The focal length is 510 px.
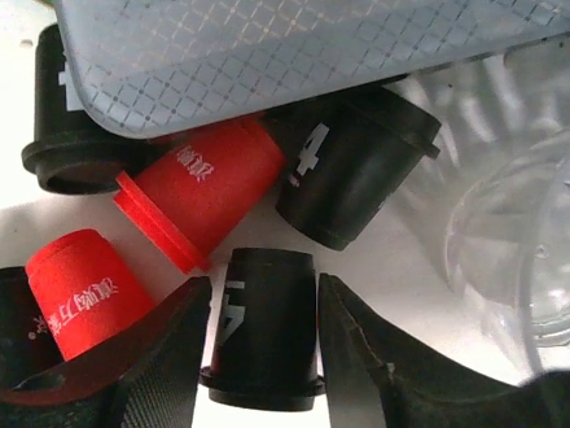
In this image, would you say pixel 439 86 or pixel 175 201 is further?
pixel 439 86

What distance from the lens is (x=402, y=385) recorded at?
70mm

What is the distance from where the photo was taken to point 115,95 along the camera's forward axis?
112 mm

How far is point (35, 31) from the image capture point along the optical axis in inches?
6.25

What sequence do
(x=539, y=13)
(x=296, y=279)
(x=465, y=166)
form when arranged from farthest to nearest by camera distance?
(x=465, y=166) > (x=296, y=279) > (x=539, y=13)

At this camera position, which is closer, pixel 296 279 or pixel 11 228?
pixel 296 279

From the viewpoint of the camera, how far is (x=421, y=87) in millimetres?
156

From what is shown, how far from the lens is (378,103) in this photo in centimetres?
12.7

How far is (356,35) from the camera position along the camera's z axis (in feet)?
0.365

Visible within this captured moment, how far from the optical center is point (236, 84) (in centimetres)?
11.2

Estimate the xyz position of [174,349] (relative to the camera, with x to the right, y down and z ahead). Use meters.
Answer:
(-0.022, 0.027, 0.098)

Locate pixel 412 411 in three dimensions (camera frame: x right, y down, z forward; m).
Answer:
(0.014, 0.021, 0.054)

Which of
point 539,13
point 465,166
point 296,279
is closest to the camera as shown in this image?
point 539,13

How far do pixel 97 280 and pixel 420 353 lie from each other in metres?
0.087

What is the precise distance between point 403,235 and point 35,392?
118mm

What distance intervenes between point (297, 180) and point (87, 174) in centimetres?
5.8

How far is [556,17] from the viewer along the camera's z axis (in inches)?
4.35

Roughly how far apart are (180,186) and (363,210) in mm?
49

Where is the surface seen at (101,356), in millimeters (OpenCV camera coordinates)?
(-32, 25, 87)

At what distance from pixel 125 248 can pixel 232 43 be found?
7.9 cm

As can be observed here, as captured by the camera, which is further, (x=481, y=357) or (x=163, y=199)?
(x=481, y=357)

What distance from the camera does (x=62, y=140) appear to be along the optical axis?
0.129 meters

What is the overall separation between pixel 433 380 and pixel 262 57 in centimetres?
7.4
